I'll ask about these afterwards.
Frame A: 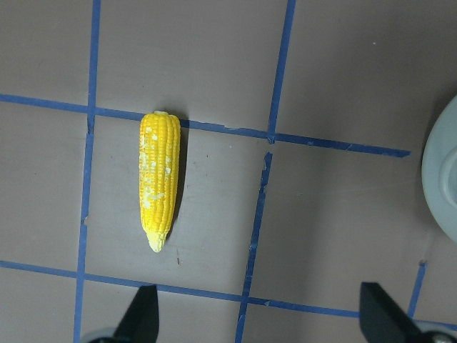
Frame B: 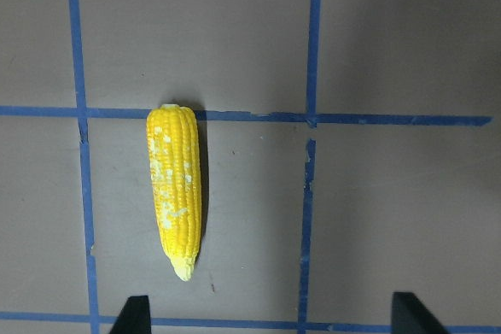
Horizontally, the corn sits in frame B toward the left.
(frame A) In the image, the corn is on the left.
